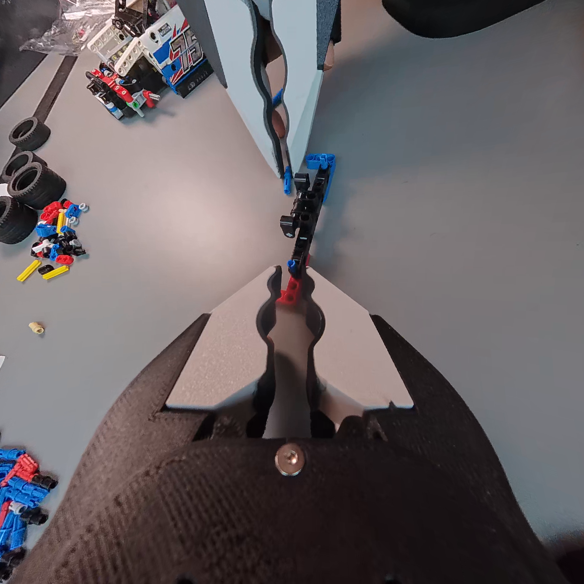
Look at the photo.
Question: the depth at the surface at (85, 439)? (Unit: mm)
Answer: Around 160 mm.

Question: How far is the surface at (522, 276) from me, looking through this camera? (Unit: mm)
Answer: Around 135 mm.

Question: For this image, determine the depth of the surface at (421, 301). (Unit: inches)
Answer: I'd say 5.6 in.

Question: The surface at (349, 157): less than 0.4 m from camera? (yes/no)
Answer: yes

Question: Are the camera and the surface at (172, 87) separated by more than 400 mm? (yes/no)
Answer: no

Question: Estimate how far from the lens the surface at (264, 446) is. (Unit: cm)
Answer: 5.2 cm.

